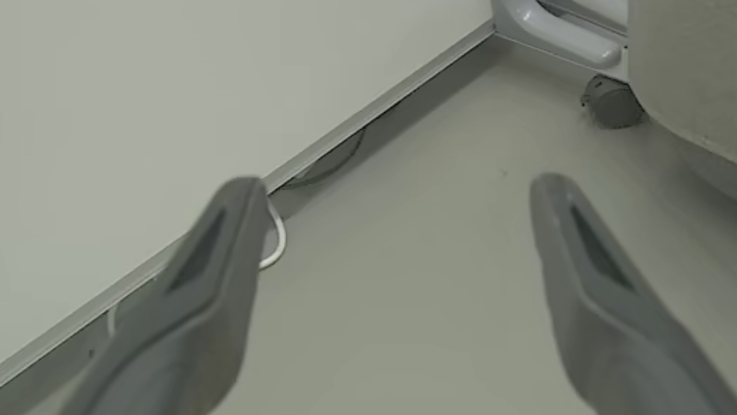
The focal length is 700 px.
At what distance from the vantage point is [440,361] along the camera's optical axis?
1.916ft

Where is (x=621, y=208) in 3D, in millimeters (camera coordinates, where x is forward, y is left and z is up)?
(633, -238, -1)

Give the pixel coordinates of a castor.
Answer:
[613, 104]

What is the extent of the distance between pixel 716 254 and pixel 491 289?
194 mm

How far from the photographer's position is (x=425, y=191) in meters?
0.719

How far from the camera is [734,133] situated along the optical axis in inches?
18.39

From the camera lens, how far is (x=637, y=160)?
66.6 centimetres

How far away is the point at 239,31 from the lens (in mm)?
585

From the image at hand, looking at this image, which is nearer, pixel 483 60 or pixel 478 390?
pixel 478 390

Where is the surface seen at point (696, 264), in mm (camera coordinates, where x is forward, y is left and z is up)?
(574, -280, -48)

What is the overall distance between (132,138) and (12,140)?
8.9cm

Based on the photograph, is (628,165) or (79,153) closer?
(79,153)

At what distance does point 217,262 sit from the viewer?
0.292 ft

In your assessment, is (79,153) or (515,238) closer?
(79,153)

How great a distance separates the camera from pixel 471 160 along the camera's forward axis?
72.8 cm

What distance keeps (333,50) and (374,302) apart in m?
0.239

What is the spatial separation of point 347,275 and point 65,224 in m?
0.250

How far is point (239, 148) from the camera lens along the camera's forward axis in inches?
25.32
